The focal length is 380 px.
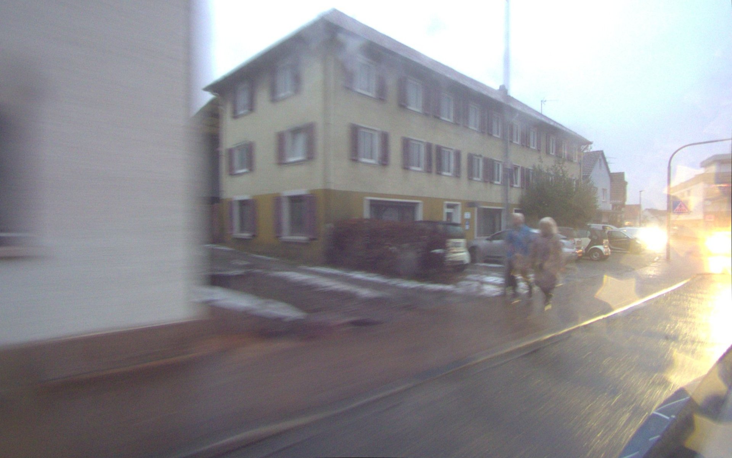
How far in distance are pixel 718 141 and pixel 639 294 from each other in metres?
17.3

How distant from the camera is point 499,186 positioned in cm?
2027

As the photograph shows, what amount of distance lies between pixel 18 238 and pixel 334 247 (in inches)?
354

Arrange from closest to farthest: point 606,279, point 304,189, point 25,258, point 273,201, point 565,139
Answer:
point 25,258 < point 606,279 < point 304,189 < point 273,201 < point 565,139

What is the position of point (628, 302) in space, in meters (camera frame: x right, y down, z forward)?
(5.63, 1.57, 7.96)

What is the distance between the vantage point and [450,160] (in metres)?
17.5

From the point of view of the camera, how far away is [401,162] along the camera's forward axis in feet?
49.1

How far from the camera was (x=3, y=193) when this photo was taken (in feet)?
11.7

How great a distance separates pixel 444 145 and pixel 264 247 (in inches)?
354

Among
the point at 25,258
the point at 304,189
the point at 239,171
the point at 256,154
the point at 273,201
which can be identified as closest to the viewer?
the point at 25,258

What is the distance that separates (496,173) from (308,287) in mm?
15032

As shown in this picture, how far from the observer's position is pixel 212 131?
4310 mm

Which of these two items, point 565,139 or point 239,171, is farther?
point 565,139

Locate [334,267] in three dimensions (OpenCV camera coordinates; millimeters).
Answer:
(-799, 1255, 11579)

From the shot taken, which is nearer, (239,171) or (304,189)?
(304,189)

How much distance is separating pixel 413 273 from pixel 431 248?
0.80 m

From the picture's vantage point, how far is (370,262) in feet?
35.5

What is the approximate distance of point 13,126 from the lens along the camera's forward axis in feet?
11.2

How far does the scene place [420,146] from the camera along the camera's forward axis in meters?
16.1

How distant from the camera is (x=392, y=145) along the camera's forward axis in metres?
14.7

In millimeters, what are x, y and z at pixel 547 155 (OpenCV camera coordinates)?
(12124, -4321, 24581)

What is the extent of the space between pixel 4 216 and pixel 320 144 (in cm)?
950
